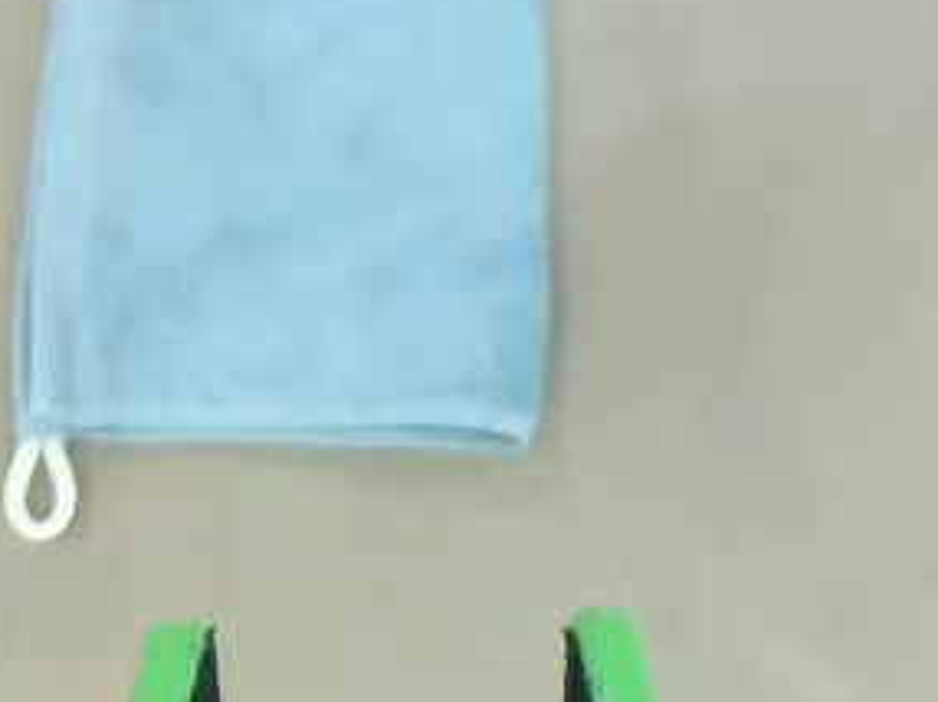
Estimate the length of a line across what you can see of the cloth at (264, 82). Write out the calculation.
True size ≈ 18.1 cm
Opposite edges: (43, 72), (544, 95)
Size in pixels = √((544 - 43)² + (95 - 72)²) = 502 px
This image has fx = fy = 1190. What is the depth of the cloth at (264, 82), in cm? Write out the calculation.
Depth = focal length × true size / size in pixels = 1190 × 18.1 / 502 = 42.9 cm
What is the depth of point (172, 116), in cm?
40.0
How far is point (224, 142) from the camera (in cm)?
40.1
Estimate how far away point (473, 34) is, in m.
0.428
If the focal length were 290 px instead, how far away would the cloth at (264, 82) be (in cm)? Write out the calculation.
Depth = focal length × true size / size in pixels = 290 × 18.1 / 502 = 10.5 cm
